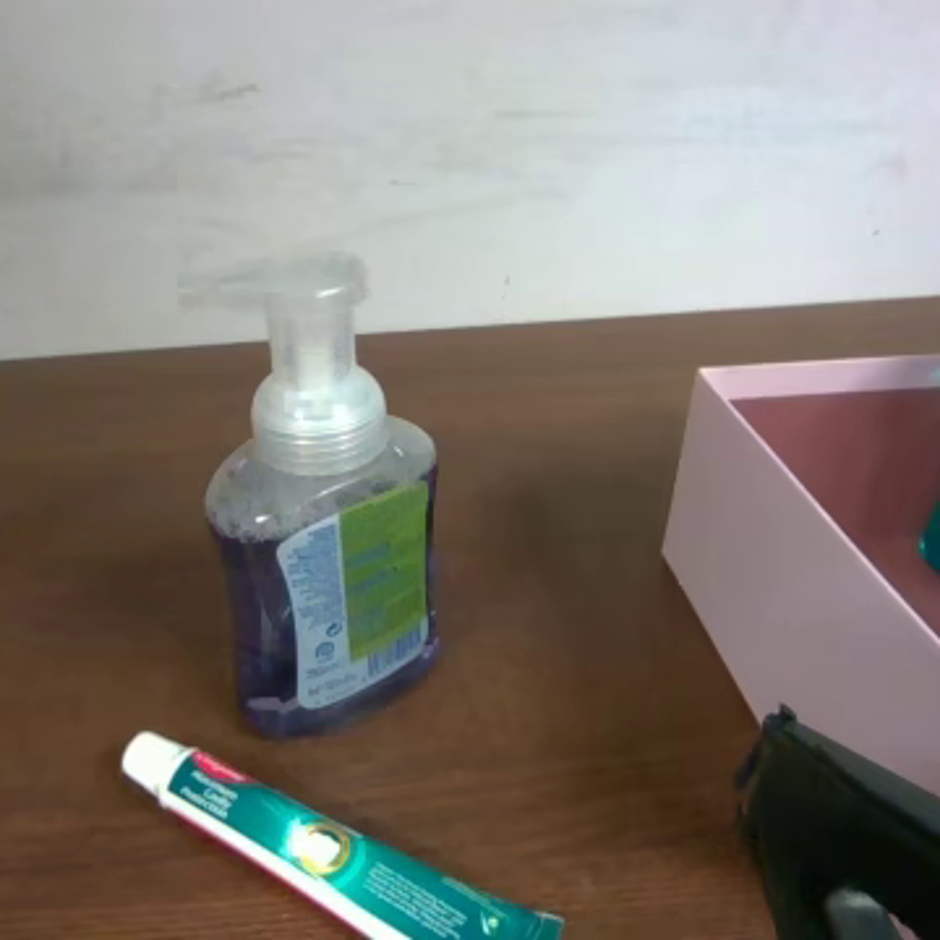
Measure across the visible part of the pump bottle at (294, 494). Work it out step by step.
Real span ≈ 7.3 cm
Opposite edges: (204, 496), (434, 493)
Span in pixels = √((434 − 204)² + (496 − 493)²) = 230 px
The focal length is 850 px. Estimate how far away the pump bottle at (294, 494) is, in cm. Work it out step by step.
Distance = focal length × real span / span in pixels = 850 × 7.3 / 230 = 27.0 cm
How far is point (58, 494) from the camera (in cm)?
45.5
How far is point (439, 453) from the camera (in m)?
0.470
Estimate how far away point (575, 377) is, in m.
0.543
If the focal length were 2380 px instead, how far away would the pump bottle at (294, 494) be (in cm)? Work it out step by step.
Distance = focal length × real span / span in pixels = 2380 × 7.3 / 230 = 75.5 cm
